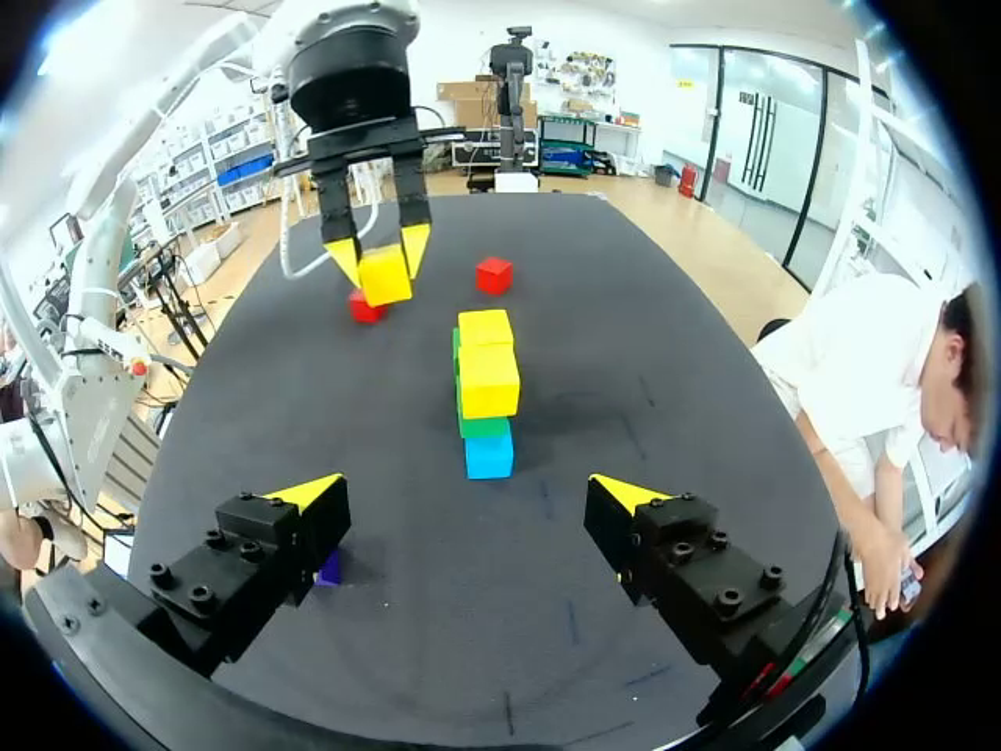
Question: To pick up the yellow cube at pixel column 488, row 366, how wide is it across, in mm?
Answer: Approximately 30 mm.

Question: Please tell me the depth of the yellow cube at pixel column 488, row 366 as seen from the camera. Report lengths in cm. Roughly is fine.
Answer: Approximately 17 cm.

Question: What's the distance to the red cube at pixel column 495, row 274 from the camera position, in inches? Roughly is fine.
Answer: Approximately 14 in.

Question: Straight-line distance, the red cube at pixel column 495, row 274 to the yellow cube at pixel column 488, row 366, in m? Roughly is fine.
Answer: Approximately 0.21 m.

